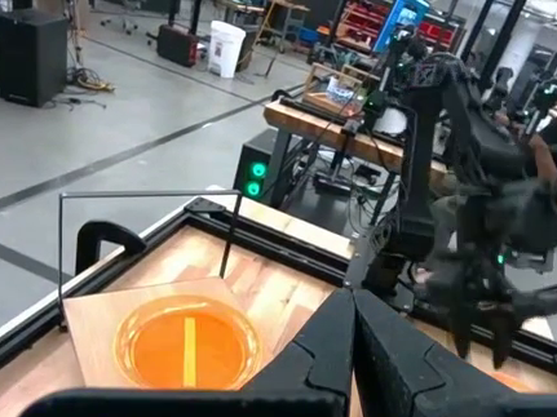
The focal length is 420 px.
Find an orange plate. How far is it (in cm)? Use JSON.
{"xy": [188, 344], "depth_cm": 47.3}
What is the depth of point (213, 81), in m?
4.909
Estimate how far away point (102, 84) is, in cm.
366.9
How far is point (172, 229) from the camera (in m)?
0.712
